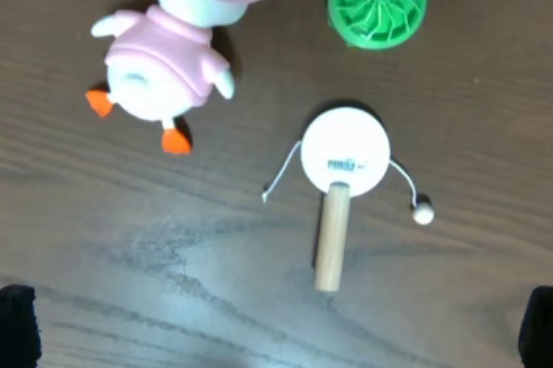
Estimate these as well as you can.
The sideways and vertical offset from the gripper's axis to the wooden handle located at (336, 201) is 0.035 meters right and 0.085 meters down.
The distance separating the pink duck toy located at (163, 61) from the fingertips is 0.169 meters.
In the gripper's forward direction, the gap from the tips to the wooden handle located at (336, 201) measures 0.166 meters.
